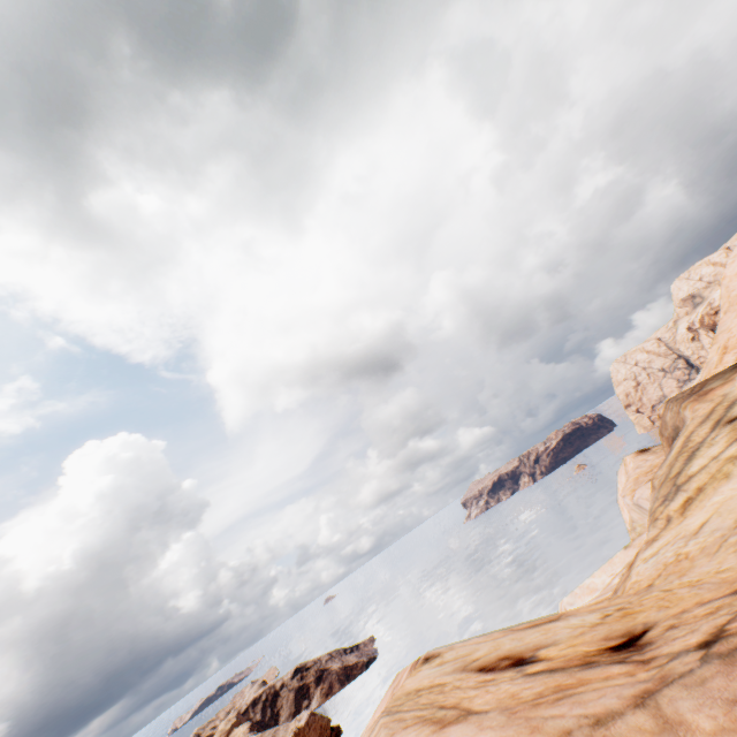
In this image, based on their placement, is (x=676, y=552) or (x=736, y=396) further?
(x=736, y=396)

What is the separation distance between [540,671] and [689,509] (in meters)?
7.85

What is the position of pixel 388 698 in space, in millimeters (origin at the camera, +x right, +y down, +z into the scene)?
(478, 7820, 8734)

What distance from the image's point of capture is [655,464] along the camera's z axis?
25594 mm

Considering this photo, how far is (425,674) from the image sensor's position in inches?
242

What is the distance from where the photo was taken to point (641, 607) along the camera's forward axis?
6.04 m

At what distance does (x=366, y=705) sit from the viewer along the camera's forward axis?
74.0 m

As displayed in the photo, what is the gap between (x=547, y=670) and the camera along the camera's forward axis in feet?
15.2

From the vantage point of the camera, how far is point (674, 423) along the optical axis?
573 inches

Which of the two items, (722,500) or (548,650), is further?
(722,500)

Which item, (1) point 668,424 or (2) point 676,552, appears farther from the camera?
(1) point 668,424

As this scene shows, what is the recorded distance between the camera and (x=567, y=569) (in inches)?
2869

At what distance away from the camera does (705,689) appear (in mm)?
3121

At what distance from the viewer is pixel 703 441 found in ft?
37.0

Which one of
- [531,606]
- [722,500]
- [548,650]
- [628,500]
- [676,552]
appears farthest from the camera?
[531,606]

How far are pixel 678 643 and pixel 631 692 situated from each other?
43.6 inches

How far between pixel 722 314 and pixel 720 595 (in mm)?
23906

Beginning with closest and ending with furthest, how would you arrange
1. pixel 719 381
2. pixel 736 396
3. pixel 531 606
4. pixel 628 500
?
pixel 736 396, pixel 719 381, pixel 628 500, pixel 531 606

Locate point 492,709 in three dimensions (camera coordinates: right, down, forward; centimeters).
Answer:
(133, 368, 397)

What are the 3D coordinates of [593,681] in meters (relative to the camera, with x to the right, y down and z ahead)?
(2.40, 3.34, 3.94)

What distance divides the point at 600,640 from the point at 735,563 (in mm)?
2631

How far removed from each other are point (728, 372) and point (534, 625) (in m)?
12.9

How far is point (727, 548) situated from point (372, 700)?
9329 centimetres
